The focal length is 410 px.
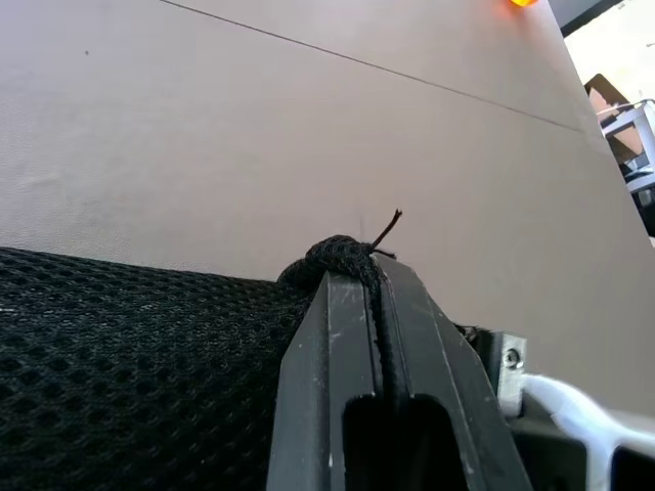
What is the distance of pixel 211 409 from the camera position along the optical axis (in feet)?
0.249

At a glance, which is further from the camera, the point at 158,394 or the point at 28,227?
the point at 28,227

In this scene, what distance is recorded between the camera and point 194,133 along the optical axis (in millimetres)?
193

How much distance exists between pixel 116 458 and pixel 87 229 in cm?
11.0

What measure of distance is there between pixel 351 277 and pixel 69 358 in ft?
0.180

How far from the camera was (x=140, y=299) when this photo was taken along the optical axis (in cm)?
8.8

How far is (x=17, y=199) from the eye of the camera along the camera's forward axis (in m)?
0.142

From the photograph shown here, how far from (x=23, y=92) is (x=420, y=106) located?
0.839 feet

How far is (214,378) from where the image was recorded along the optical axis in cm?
7.8

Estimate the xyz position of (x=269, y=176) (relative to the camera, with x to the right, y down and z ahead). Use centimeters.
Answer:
(-2.9, -3.6, 20.8)

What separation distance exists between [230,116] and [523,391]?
178mm

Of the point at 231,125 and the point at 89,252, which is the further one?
the point at 231,125

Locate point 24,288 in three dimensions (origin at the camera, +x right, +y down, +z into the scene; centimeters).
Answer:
(-6.5, 0.9, 8.6)

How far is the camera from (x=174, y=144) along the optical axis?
18.5 cm

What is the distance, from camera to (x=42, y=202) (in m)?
0.147

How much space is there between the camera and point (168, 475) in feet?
0.228

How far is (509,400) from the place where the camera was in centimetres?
11.9

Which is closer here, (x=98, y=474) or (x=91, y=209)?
(x=98, y=474)

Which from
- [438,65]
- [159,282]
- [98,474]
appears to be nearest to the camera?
[98,474]

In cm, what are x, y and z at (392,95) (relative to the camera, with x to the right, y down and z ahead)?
(4.9, -11.3, 30.0)

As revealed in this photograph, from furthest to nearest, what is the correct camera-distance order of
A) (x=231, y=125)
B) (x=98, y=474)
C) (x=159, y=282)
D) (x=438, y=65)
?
(x=438, y=65), (x=231, y=125), (x=159, y=282), (x=98, y=474)

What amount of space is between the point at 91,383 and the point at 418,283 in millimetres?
63
